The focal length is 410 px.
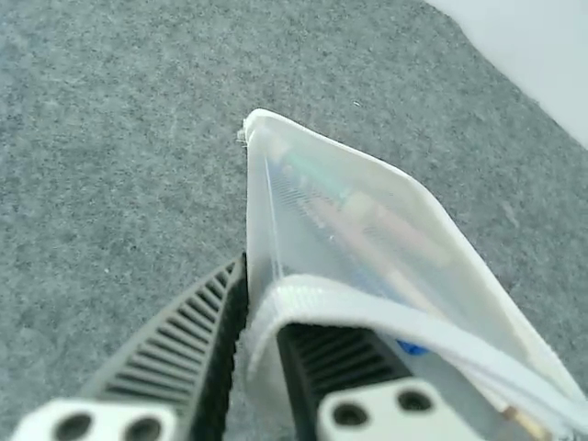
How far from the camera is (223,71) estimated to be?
0.311 metres

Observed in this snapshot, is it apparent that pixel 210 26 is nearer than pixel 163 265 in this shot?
No

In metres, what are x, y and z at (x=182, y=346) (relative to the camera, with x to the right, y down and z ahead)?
(-0.025, 0.028, 0.095)

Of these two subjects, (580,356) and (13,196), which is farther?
(580,356)

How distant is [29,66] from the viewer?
0.259 metres

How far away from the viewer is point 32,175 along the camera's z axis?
23.5 centimetres

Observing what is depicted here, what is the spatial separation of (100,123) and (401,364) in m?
0.242

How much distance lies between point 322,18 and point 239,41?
93 millimetres

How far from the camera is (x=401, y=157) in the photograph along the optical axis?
0.346 metres

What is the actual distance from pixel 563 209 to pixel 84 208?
392mm

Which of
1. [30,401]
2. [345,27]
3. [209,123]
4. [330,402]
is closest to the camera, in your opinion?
[330,402]

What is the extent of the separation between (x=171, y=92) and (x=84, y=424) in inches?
9.98

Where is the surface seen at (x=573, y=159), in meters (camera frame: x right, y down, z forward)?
(0.272, -0.063, 0.403)

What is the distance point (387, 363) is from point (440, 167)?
0.966 feet

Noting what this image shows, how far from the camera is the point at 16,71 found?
254mm

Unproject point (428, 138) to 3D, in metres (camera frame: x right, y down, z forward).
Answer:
(0.118, -0.075, 0.361)

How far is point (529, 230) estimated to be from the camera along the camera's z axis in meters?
0.359

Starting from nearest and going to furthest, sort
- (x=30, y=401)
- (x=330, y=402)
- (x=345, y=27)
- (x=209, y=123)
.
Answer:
(x=330, y=402)
(x=30, y=401)
(x=209, y=123)
(x=345, y=27)

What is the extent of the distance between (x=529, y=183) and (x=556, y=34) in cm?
14.2

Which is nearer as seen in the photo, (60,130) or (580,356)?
(60,130)

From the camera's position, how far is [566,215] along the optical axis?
1.237ft

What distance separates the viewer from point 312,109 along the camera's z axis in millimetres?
331

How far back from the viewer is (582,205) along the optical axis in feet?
1.272
